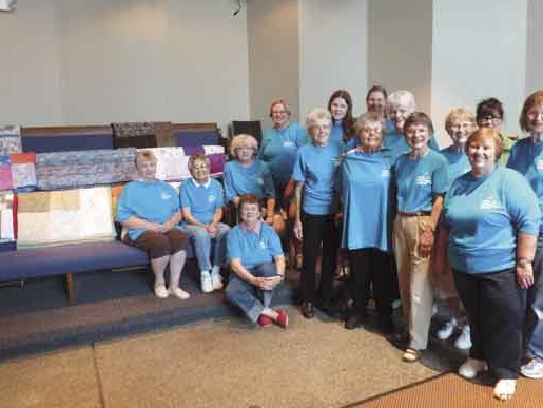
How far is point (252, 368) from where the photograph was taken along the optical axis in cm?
256

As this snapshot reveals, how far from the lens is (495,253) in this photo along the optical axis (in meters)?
2.14

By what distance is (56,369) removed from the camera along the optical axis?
103 inches

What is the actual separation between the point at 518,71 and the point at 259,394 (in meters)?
4.14

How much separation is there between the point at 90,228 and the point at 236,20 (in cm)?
375

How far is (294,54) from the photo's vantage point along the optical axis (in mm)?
5379

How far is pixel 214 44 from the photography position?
6.31 metres

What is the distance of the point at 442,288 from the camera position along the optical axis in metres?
2.61

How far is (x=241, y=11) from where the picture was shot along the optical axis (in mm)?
6387

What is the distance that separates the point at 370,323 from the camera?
3.06 m

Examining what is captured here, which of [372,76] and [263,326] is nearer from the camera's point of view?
[263,326]

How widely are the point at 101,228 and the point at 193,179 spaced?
80 cm

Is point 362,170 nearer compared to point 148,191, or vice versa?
point 362,170

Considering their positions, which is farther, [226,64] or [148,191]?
[226,64]

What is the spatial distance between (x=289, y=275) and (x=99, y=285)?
53.0 inches

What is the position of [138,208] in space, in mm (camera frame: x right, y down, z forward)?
(-900, 28, 3472)

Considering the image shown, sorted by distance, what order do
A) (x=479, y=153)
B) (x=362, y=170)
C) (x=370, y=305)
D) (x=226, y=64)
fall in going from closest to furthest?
(x=479, y=153), (x=362, y=170), (x=370, y=305), (x=226, y=64)

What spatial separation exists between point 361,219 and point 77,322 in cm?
173

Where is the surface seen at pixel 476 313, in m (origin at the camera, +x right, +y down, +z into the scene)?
(0.95, 0.51, 2.30)

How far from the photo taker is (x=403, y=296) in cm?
273

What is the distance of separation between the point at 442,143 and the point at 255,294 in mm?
2679

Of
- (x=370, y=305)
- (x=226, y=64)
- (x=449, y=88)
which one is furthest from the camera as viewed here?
(x=226, y=64)

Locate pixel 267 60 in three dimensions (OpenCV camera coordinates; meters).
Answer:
(-0.05, -1.70, 5.99)
